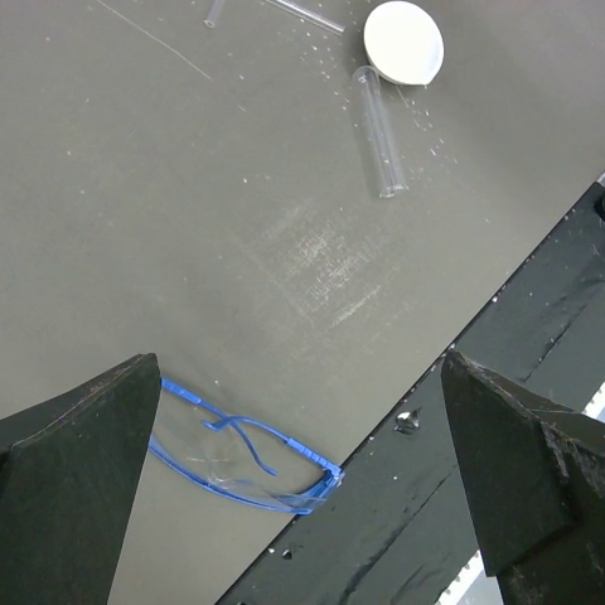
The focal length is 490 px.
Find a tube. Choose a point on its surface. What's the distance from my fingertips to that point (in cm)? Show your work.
Where the fingertips would meet: at (298, 366), depth ~ 14.9 cm
Tube: at (391, 177), depth ~ 37.7 cm
Forward = object depth - fingertip depth = 37.7 - 14.9 = 22.8 cm
Right of the fingertips ~ 7.3 cm
Down from the fingertips ~ -11.6 cm
Distance = sqrt(forward**2 + right**2 + down**2) = sqrt(22.8**2 + 7.3**2 + (-11.6)**2) = 26.6 cm
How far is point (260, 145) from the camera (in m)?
0.355
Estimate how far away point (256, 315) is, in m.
0.340
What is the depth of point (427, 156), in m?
0.387
